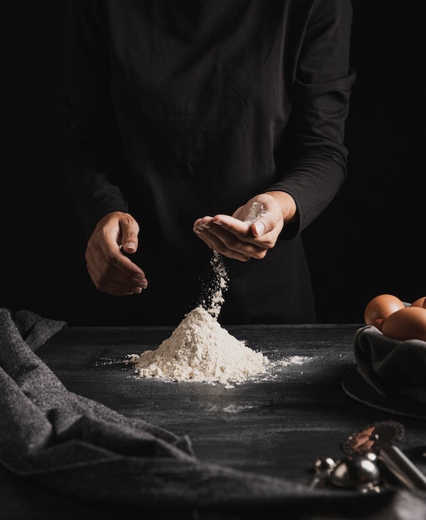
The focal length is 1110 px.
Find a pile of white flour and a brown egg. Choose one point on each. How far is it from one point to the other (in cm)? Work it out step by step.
Pile of white flour: pixel (203, 346), depth ≈ 156.0 cm
Brown egg: pixel (381, 309), depth ≈ 150.2 cm
Gap in the image plane ≈ 24.8 cm
Depth gap = 156.0 - 150.2 = 5.8 cm
Total distance = √(gap in the image plane² + depth gap²) = √(24.8² + 5.8²) = 25.5 cm
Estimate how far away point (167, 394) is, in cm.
144.8
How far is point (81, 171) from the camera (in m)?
1.976
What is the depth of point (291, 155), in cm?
198.2
